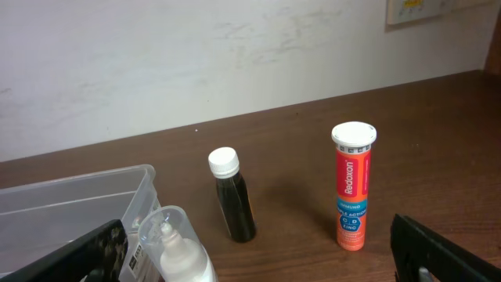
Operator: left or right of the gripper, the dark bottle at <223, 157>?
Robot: Left
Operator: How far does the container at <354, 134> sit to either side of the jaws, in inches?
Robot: Right: 3.3 in
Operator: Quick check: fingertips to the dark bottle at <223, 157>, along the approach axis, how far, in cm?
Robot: 15.4 cm
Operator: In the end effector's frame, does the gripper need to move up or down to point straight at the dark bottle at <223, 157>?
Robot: Down
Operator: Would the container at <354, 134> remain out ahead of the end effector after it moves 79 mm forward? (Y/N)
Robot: Y
